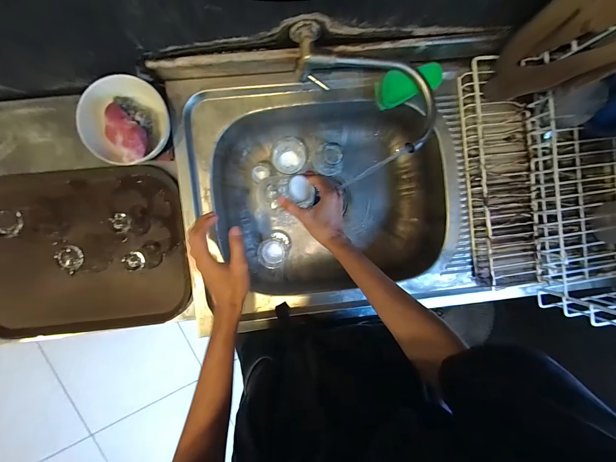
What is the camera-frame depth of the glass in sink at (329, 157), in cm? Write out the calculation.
Opposite edges: (328, 142), (328, 176)
Real size across the line of sight ≈ 7.7 cm
Size in the image = 176 − 142 = 34 px
Focal length ≈ 280 px
Distance from the camera = focal length × real size / size in the image = 280 × 7.7 / 34 = 63.4 cm
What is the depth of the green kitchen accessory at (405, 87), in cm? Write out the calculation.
Opposite edges: (375, 96), (441, 66)
Real size across the line of sight ≈ 13.3 cm
Size in the image = √((441 − 375)² + (96 − 66)²) = 72 px
Distance from the camera = focal length × real size / size in the image = 280 × 13.3 / 72 = 51.7 cm
